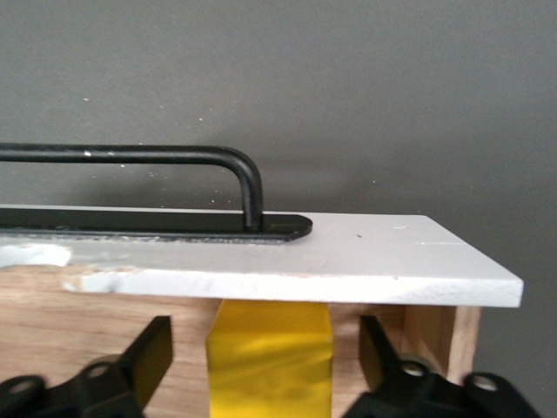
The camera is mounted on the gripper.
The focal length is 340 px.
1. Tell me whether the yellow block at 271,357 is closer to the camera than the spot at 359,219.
Yes.
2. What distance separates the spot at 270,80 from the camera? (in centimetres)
It's about 26.1 centimetres away.
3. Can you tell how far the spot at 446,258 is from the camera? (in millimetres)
115 millimetres or so.
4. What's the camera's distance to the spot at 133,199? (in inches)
Roughly 11.4 inches from the viewpoint.
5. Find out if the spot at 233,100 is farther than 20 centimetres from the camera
Yes.
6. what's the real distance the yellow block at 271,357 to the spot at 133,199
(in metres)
It's about 0.213 metres.
